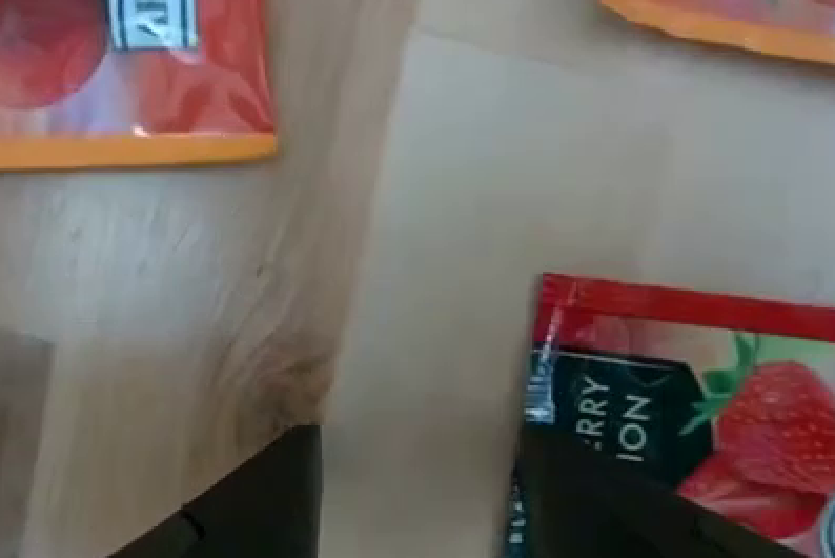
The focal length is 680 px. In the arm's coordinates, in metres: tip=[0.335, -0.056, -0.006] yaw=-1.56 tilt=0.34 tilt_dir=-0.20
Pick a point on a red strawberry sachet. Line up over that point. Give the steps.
Red strawberry sachet: at (827, 420)
Spot straight below the gripper: (424, 460)
Gap right in the image ≈ 0.068 m
Gap up in the image ≈ 0.005 m
Image right, in the arm's axes = (cos(yaw), sin(yaw)) = (cos(-1.56), sin(-1.56)) = (0.011, -1.000)
Image up, in the arm's axes = (-sin(yaw), cos(yaw)) = (1.000, 0.011)
Move = gap right × image right + gap up × image up = 0.068 × (0.011, -1.000) + 0.005 × (1.000, 0.011) = (0.006, -0.068) m
New position = tip + move = (0.335, -0.056) + (0.006, -0.068) = (0.341, -0.124) m
Length of the move = √(0.006² + (-0.068)²) = 0.068 m
Lined up before the move (within 0.02 m)? 0.068 ≥ 0.02, so no
